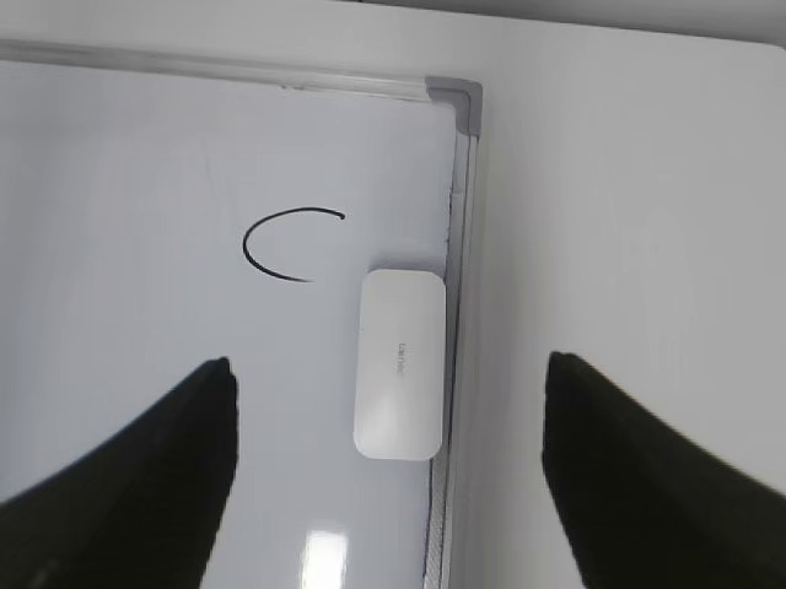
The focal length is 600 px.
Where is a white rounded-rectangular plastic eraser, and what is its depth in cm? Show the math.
Pixel: (399, 393)
Edge pixels: (396, 458), (405, 271)
Apparent span = √((405 - 396)² + (458 - 271)²) = 187 px
True span ≈ 13.7 cm
Depth = focal length · true span / apparent span = 600 · 13.7 / 187 = 44.0 cm
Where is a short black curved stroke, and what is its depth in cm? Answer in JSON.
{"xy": [303, 209], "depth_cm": 47.4}
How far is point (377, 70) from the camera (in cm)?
50.1
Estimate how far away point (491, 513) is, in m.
0.431
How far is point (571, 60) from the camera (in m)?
0.508
